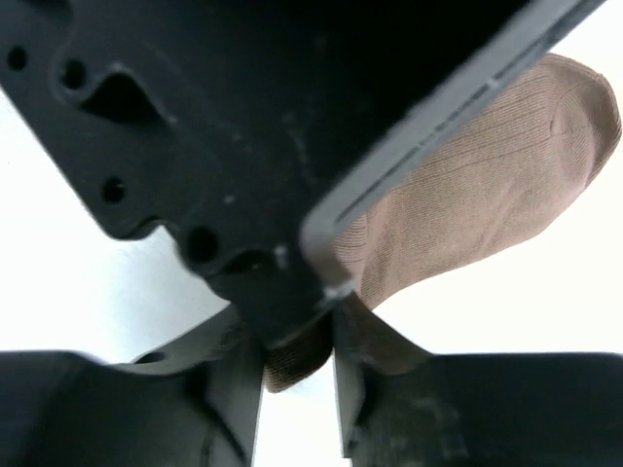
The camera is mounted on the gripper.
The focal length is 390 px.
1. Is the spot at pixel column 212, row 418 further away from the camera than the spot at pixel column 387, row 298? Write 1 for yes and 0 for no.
0
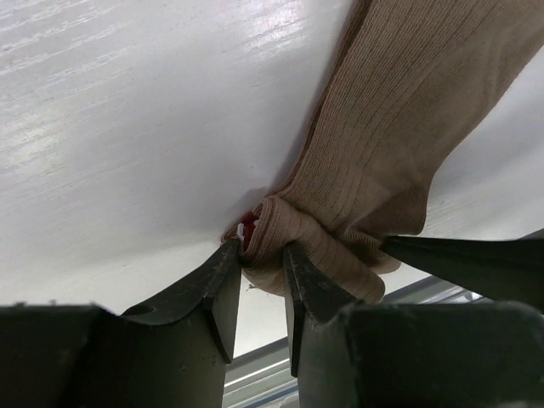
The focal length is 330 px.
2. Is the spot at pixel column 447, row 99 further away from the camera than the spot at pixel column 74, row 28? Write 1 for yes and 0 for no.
1
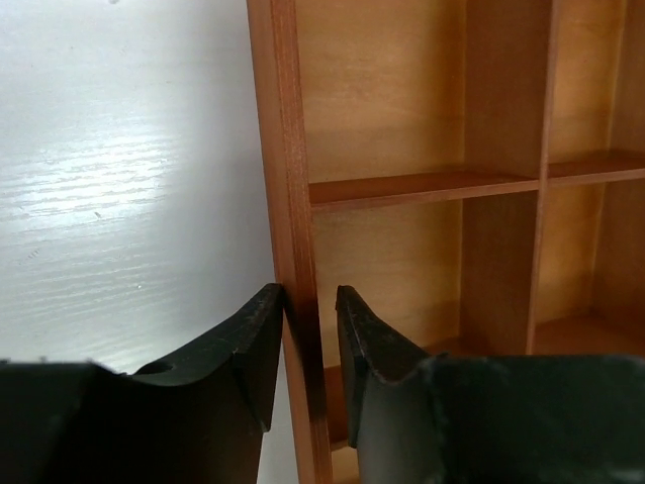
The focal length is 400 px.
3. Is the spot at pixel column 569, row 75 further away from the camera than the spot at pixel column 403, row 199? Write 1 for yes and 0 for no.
1
